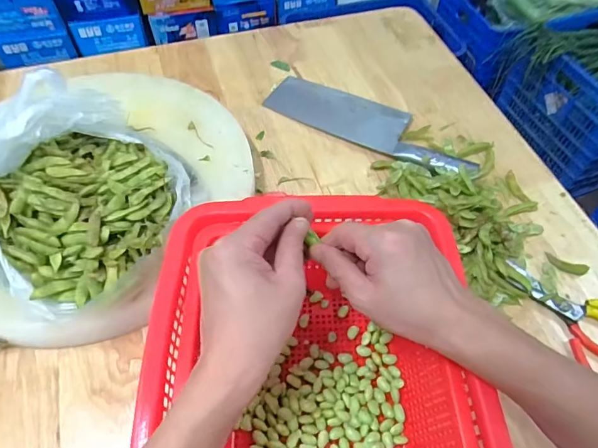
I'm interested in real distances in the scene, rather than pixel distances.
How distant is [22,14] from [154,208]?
53.51 inches

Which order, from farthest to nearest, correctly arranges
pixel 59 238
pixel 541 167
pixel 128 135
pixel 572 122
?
pixel 572 122 > pixel 541 167 > pixel 128 135 > pixel 59 238

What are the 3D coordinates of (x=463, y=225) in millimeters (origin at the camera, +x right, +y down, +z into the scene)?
(188, 2, 477)

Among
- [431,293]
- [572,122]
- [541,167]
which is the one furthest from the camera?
[572,122]

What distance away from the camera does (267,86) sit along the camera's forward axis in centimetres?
66.1

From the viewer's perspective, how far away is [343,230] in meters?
0.34

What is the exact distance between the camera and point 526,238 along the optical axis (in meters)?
0.50

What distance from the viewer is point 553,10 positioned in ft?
5.17

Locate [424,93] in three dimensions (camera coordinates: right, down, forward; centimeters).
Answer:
(19.8, -20.5, 66.2)

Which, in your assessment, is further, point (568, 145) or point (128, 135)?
point (568, 145)

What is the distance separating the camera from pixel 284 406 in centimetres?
38.7

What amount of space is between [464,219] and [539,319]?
0.437 feet

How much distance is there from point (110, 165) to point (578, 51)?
1.64 m

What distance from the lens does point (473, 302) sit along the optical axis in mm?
316

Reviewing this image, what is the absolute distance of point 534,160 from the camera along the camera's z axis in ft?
1.89

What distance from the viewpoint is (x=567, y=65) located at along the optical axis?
4.393ft

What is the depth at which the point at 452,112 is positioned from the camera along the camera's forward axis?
2.101 ft

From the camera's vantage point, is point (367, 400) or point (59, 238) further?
point (59, 238)

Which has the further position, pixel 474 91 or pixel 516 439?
pixel 474 91

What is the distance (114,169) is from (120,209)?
2.27 inches

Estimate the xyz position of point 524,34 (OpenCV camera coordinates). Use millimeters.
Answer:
(762, -641, 1404)

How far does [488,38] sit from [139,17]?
1.21 m

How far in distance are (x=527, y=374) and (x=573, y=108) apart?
1407mm
